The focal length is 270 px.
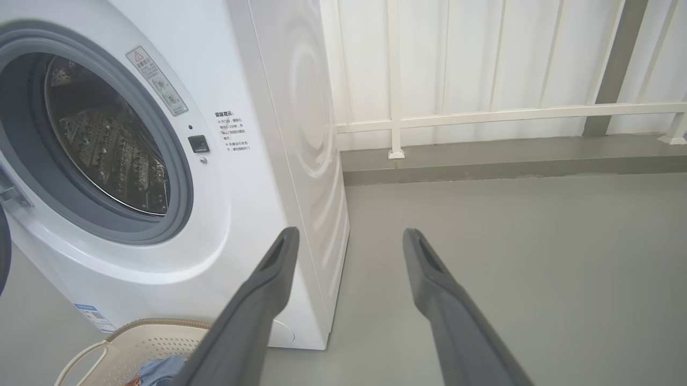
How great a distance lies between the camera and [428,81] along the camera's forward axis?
984 millimetres

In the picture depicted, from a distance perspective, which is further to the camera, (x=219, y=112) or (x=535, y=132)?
(x=535, y=132)

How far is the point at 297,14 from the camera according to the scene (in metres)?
0.40

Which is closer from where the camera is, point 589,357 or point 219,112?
point 219,112

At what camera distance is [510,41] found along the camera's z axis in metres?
0.87

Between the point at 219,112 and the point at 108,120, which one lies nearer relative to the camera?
the point at 219,112

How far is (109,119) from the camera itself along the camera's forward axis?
1.890 feet

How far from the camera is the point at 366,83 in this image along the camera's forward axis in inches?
40.03

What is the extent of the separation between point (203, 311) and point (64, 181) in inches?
13.19

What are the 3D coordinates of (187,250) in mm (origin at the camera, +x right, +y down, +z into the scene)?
(-257, 95, 436)

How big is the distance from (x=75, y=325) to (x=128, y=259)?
1.437 ft

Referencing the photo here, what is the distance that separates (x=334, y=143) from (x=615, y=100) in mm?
1066

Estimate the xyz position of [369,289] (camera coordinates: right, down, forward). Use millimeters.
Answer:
(71, 238, 649)

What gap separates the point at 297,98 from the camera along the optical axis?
1.325 ft

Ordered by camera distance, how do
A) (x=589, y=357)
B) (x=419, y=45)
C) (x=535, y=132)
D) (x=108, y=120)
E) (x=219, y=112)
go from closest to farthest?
(x=219, y=112)
(x=589, y=357)
(x=108, y=120)
(x=419, y=45)
(x=535, y=132)

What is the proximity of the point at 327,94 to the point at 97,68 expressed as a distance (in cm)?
40.2

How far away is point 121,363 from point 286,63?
0.62 m

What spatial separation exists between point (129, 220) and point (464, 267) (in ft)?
2.42

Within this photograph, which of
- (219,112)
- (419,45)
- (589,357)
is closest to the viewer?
(219,112)

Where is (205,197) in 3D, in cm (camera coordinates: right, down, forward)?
(-19.2, 0.5, 37.0)

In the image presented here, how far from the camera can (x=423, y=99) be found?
1019 mm

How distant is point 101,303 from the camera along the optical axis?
0.53 m

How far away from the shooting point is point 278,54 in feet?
1.10
